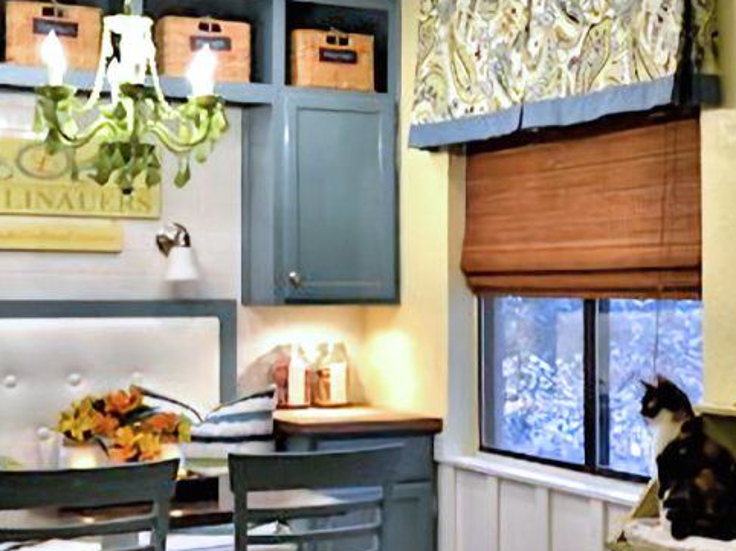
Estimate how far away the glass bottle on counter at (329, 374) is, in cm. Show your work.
Edge pixels: (331, 342), (331, 407)
Actual span ≈ 24.6 cm
Span in the image = 407 - 342 = 65 px
Focal length ≈ 1510 px
Depth = focal length * actual span / span in the image = 1510 * 24.6 / 65 = 571.5 cm
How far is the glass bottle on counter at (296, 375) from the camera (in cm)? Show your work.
Edge pixels: (295, 342), (293, 408)
Actual span ≈ 24.6 cm
Span in the image = sqrt((295 - 293)^2 + (408 - 342)^2) = 66 px
Depth = focal length * actual span / span in the image = 1510 * 24.6 / 66 = 562.8 cm
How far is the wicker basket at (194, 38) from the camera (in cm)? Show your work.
Edge pixels: (157, 47), (251, 52)
Actual span ≈ 32.5 cm
Span in the image = sqrt((251 - 157)^2 + (52 - 47)^2) = 94 px
Depth = focal length * actual span / span in the image = 1510 * 32.5 / 94 = 522.1 cm
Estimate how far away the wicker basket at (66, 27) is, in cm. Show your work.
Edge pixels: (5, 34), (101, 34)
Actual span ≈ 32.0 cm
Span in the image = 101 - 5 = 96 px
Depth = focal length * actual span / span in the image = 1510 * 32.0 / 96 = 503.3 cm
